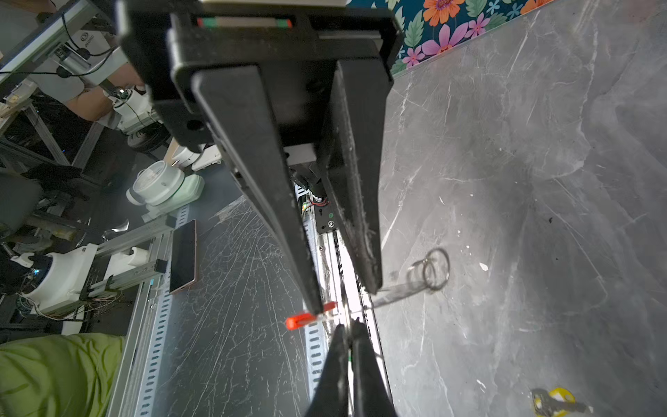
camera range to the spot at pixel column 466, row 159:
453 millimetres
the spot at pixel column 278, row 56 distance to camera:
77 millimetres
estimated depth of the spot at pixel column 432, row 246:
406 millimetres
